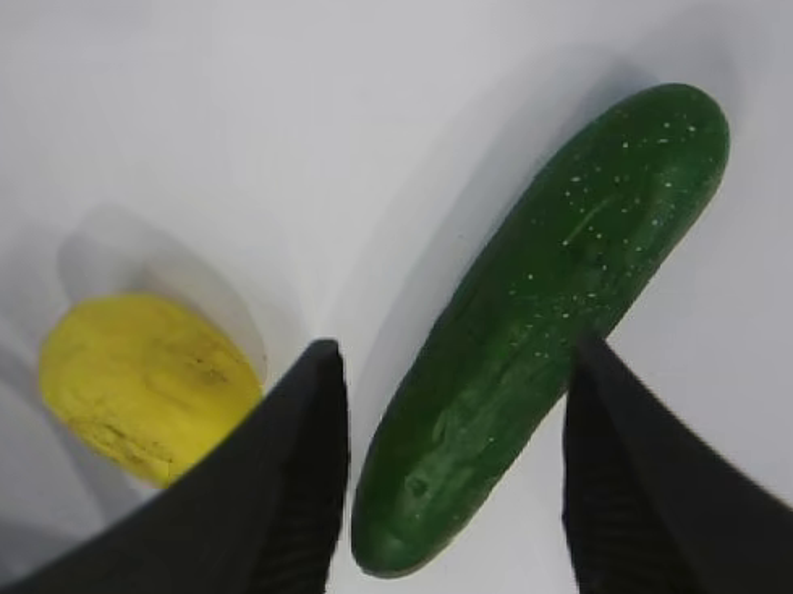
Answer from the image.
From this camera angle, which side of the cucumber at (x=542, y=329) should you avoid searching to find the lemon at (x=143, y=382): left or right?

Right

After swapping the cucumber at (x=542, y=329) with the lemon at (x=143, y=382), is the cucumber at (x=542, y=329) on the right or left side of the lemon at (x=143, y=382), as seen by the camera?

Left

